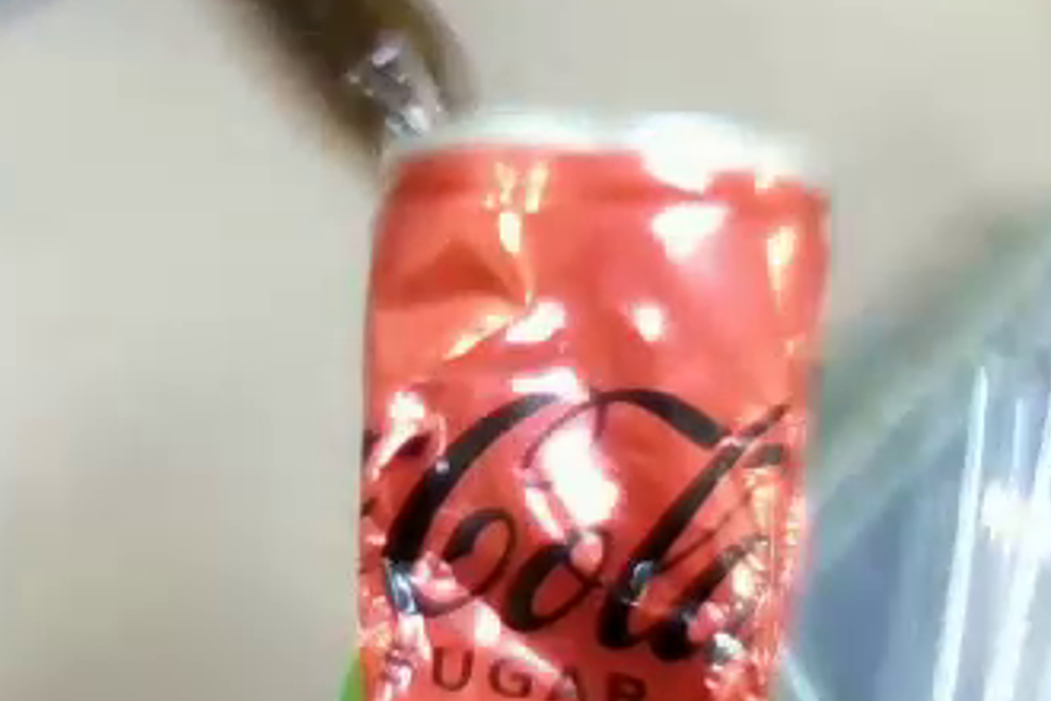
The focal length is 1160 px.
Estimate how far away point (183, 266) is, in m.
0.417
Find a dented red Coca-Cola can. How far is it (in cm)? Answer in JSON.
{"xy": [590, 291], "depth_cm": 10.9}
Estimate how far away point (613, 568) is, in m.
0.113
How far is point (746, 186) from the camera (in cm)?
10.9
